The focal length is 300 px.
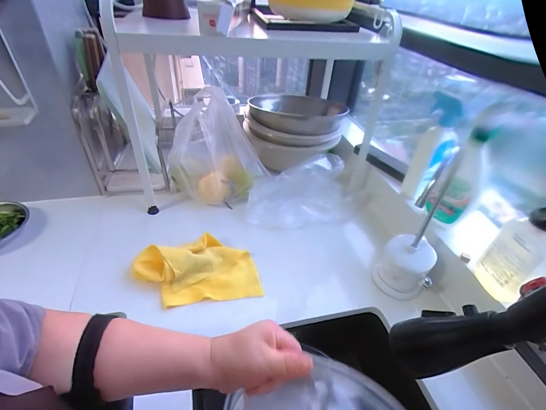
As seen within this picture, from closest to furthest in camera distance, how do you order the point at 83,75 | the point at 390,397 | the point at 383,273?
the point at 390,397 < the point at 383,273 < the point at 83,75

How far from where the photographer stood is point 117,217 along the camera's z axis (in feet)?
2.603

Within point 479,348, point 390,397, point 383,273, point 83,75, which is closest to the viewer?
point 479,348

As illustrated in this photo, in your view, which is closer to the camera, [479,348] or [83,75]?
[479,348]

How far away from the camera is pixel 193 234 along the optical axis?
785 millimetres

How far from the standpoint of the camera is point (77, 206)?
78.8 cm

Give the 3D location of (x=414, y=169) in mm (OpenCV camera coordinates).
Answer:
(330, -84, 698)

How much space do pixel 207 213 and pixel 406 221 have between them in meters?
0.525

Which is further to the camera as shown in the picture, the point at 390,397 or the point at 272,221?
the point at 272,221

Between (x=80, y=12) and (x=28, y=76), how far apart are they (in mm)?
230

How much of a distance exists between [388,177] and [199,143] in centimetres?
51.8

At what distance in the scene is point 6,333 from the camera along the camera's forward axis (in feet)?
0.838

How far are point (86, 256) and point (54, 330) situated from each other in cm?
56.3

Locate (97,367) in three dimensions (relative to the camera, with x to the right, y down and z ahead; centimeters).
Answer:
(-17.2, 15.9, 29.3)

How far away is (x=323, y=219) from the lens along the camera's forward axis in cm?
78.0

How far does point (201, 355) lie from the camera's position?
0.322 meters

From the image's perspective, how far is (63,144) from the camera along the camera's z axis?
72.3cm

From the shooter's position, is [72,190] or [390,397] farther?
[72,190]

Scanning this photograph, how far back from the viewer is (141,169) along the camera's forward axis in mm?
770

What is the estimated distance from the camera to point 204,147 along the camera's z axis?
768mm

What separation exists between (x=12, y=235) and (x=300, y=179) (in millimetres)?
684

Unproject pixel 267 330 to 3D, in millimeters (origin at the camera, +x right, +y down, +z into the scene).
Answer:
(-6, 139, 330)

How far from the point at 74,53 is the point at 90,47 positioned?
0.075 meters
